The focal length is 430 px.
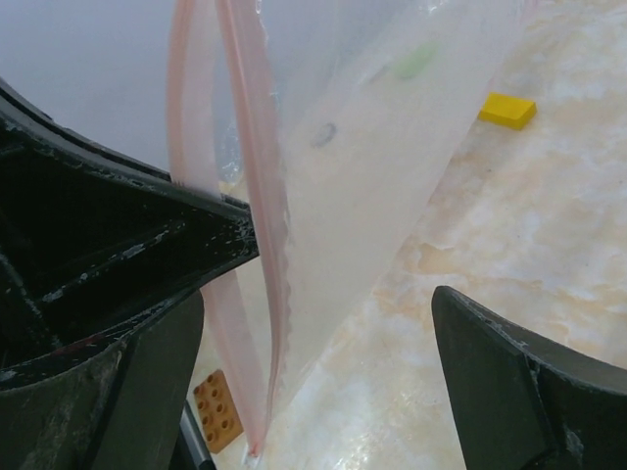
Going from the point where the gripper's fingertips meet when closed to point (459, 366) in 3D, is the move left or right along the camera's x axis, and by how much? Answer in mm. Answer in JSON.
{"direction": "right", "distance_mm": 40}

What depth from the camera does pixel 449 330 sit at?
127mm

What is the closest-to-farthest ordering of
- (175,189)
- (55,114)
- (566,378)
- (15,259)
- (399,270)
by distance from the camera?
(566,378) < (15,259) < (175,189) < (399,270) < (55,114)

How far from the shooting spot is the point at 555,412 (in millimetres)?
69

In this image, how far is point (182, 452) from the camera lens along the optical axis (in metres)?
0.35

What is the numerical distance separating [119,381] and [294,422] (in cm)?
26.4

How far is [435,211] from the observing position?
37.0 cm

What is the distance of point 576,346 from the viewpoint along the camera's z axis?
25.3cm

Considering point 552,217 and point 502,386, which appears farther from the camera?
point 552,217

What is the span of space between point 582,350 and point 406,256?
14.8cm

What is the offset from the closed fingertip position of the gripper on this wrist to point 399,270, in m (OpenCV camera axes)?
(0.071, 0.009, 0.206)

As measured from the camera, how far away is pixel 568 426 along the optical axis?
0.07 metres

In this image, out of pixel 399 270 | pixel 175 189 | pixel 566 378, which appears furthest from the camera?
pixel 399 270

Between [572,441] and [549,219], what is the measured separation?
284mm

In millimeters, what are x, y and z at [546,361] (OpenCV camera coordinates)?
(45, 25, 80)

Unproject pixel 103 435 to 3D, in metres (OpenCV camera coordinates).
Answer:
(-0.040, 0.039, 0.082)

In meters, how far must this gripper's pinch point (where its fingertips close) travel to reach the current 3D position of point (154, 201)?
0.06

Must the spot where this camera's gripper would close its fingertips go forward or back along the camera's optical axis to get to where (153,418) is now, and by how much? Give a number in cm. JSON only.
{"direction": "back", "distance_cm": 4.3}

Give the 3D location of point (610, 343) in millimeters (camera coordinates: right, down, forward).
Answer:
(178, 65, 245)

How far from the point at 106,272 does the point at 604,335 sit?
272 mm

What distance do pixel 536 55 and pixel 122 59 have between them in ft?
1.50

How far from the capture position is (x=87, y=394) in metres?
0.08

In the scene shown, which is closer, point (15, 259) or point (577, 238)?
point (15, 259)

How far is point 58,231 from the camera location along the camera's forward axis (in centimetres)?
12.2

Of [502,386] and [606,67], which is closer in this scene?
[502,386]

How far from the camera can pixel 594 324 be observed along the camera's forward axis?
0.26 m
